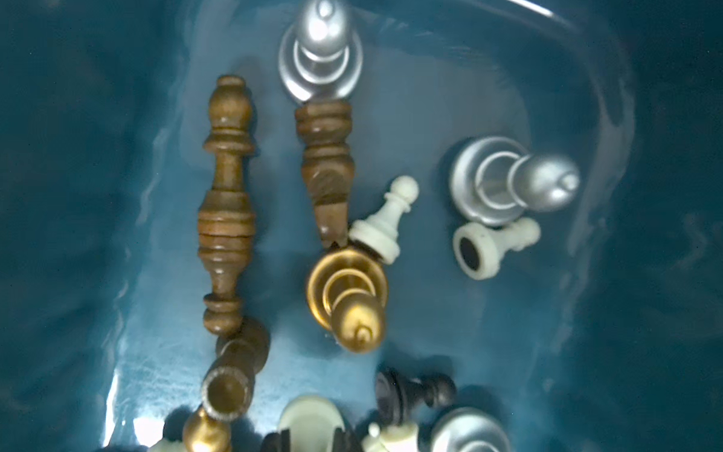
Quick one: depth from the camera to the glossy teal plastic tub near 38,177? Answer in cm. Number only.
7.5
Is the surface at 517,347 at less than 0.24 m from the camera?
Yep
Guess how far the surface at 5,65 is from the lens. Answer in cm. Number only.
6.1
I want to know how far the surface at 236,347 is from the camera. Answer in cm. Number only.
11.1
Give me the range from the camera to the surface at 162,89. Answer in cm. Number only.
10.9
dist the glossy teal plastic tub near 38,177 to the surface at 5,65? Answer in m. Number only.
0.023
